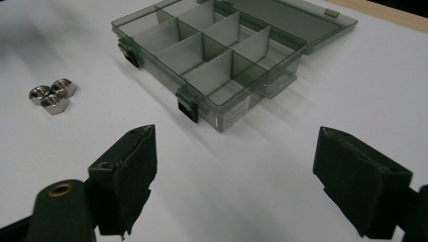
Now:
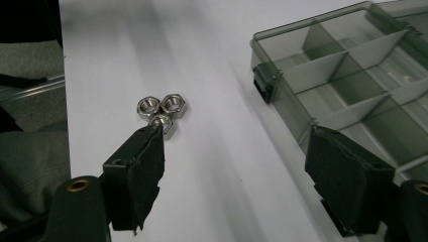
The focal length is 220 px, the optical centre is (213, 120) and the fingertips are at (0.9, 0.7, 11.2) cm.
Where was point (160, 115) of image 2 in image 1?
[50, 95]
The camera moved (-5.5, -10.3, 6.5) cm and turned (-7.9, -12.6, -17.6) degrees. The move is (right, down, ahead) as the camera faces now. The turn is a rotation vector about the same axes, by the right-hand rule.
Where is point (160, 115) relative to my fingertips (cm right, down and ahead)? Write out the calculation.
Match in image 1: (50, 95)
Lens distortion: small
Corrected for the turn = (50, 95) rotated by (7.9, 12.6, 17.6) degrees = (128, 31)
Parallax in y = 31 - 115 = -84 px
Pixels from centre = 31 - 120 = -89 px
Depth = (focal length * move down - pixels from centre * move ahead) / parallax = (220 * (-10.3) - (-89) * 6.5) / (-84) = (-2266 - (-578.5)) / (-84) = -1687.5 / (-84) = 20.1 cm
Right of the camera = (x - centre x) * depth / focal length = (160 - 213) * 20.1 / 220 = -4.8 cm
Down from the camera = (y - centre y) * depth / focal length = (115 - 120) * 20.1 / 220 = -0.5 cm
Offset = (right, down, depth) - fingertips = (-4.8, -0.5, 20.1) - (0.9, 0.7, 11.2) = (-5.7, -1.2, 8.9) cm
Between the fingers? no
